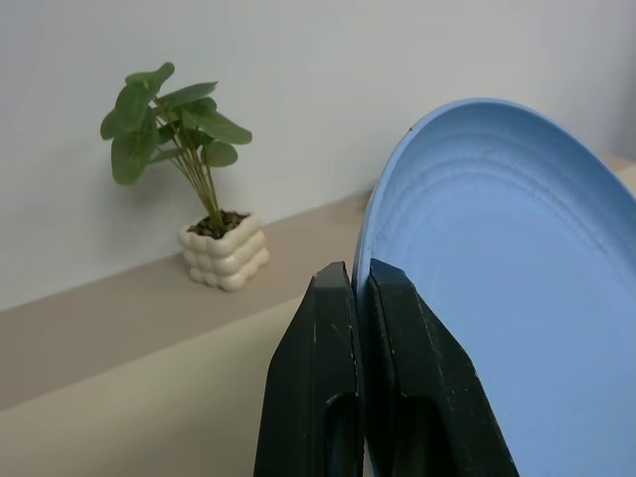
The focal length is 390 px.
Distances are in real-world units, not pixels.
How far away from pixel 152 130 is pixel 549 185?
1.272 feet

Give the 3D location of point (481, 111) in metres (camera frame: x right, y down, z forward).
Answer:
(0.065, -0.051, 0.155)

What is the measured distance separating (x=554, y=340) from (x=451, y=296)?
0.053 metres

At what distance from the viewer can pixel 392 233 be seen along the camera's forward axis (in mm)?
125

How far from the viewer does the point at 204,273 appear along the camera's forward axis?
53.9 centimetres

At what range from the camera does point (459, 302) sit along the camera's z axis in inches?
5.21

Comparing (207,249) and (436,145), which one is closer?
(436,145)

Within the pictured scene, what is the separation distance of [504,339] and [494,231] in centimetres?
4.6

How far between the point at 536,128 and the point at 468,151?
0.040 m

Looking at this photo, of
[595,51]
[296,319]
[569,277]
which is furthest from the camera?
[595,51]

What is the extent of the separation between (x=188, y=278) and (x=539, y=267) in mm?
489

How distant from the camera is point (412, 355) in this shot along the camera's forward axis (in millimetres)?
64

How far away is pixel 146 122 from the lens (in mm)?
430

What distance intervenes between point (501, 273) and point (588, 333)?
0.053 meters

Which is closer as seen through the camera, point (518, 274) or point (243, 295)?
point (518, 274)

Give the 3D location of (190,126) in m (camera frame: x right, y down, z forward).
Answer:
(-0.149, -0.132, 0.453)

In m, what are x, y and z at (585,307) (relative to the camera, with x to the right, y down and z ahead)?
(0.117, 0.030, 0.170)

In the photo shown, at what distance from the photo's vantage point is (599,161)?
183 millimetres

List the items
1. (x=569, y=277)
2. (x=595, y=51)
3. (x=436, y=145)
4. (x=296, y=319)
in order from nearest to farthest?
1. (x=296, y=319)
2. (x=436, y=145)
3. (x=569, y=277)
4. (x=595, y=51)

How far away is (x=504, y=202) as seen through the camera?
16.9cm

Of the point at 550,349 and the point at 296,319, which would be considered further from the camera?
the point at 550,349

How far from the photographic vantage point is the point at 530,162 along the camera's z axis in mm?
178

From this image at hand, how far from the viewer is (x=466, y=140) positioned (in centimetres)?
15.7
